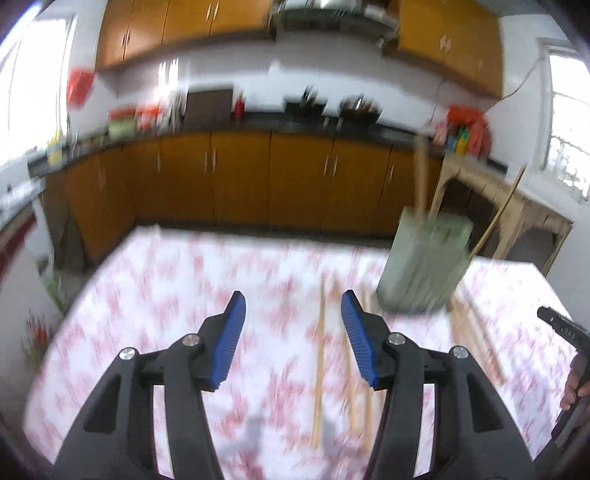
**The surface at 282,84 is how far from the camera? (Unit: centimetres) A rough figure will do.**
149 centimetres

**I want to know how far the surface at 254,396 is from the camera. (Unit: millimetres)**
200 millimetres

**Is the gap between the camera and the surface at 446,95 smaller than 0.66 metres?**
no

